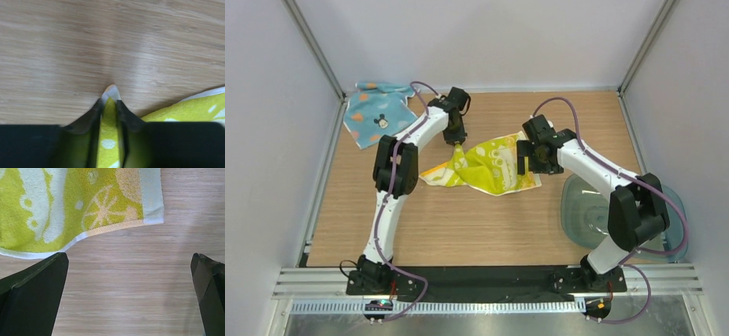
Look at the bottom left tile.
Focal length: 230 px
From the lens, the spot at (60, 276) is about 14.1 cm away.
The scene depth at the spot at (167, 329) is 29.3 cm.
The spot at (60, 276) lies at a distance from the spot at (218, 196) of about 15.8 cm.
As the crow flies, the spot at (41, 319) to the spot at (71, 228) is 12.4 cm.
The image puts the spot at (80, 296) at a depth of 27.5 cm.
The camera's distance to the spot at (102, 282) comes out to 26.3 cm.
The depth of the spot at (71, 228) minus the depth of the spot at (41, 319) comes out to 11.2 cm.
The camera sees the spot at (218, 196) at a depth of 20.4 cm.
